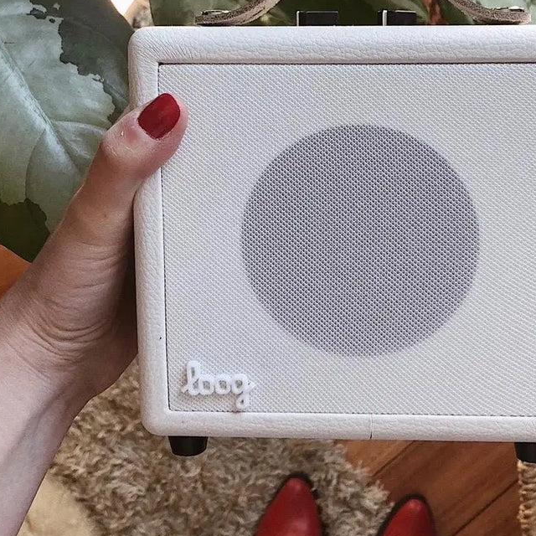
Please tell me the depth of the white leather amp casing at 366,231 as seen from the camera. [inches] Answer in a sentence. I'd say 19.3 in.
How wide should I open the fingers to get around the round speaker cone at 359,239? [inches] Answer in a sentence. It's about 3.6 in across.
Can you tell how far the round speaker cone at 359,239 is from the camera? [inches] Answer in a sentence. It's roughly 19.3 in from the lens.
